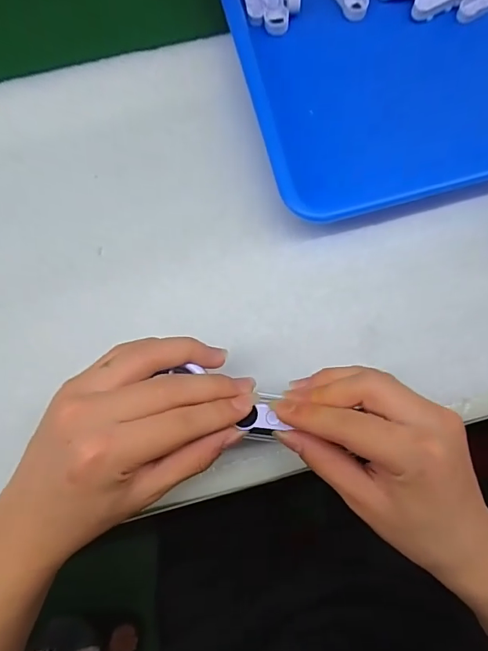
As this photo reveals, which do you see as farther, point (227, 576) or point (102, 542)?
point (102, 542)

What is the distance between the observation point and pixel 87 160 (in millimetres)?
377

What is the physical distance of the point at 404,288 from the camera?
0.34m

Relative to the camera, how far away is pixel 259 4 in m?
0.40

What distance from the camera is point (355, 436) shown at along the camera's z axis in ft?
0.74

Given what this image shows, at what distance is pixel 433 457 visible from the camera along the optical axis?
209 mm

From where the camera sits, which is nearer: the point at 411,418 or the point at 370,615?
the point at 411,418

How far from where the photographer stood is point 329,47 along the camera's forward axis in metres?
0.40

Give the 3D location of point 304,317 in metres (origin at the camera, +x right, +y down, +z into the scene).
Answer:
(0.048, -0.003, 0.333)

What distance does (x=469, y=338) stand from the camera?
331 mm

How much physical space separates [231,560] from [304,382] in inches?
10.57

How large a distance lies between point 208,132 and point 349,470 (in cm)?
27.8

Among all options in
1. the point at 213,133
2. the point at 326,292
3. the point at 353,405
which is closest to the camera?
the point at 353,405

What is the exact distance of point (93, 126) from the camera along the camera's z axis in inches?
15.17

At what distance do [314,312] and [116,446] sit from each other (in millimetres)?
180

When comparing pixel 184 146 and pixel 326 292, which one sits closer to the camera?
pixel 326 292

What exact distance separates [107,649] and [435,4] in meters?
1.13

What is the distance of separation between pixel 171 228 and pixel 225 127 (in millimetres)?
90

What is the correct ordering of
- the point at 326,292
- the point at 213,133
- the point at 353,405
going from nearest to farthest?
the point at 353,405 → the point at 326,292 → the point at 213,133

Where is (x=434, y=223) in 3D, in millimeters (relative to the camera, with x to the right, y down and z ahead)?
(153, -77, 358)

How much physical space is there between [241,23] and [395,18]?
12.8 centimetres

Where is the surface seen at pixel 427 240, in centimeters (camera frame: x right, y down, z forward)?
(14.7, -6.3, 35.3)

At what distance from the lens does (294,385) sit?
10.89 inches
